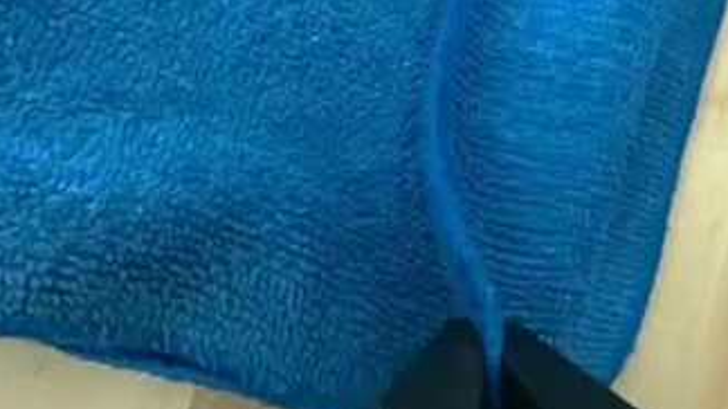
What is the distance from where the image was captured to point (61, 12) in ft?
0.35

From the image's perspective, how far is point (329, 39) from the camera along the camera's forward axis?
4.56 inches

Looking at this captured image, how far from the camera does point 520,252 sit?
4.68 inches

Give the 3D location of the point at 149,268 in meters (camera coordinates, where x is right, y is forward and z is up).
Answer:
(-0.030, 0.104, -0.009)

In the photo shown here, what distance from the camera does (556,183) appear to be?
0.12m

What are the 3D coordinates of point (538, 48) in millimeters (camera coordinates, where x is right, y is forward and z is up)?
(30, 123, 27)

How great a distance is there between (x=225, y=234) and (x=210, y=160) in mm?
11

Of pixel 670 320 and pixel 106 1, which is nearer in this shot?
pixel 106 1

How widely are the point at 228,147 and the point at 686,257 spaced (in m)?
0.09

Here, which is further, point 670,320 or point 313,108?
point 670,320

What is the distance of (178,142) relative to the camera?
0.353ft

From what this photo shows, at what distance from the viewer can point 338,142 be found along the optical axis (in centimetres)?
11.5

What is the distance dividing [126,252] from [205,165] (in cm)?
1.6

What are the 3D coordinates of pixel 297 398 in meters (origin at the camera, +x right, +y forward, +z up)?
(-0.010, 0.112, -0.030)

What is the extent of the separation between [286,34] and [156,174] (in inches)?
1.16

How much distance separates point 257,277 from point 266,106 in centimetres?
2.6

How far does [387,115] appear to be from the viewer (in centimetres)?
11.7

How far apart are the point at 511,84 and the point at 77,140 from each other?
0.07 m

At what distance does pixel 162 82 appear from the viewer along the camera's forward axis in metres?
0.11

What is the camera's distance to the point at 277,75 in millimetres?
114
